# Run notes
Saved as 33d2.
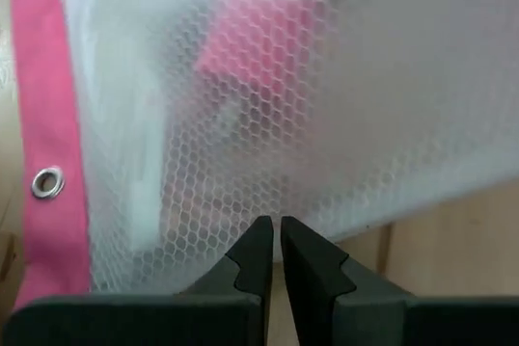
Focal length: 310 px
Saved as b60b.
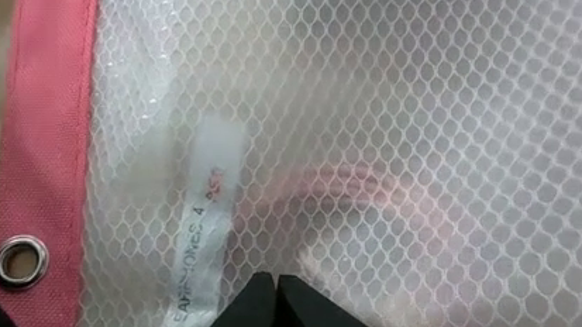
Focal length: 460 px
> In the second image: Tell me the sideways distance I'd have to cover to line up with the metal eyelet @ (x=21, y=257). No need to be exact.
left: 7 cm
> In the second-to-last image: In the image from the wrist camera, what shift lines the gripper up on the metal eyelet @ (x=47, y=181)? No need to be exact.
left: 9 cm, up: 1 cm
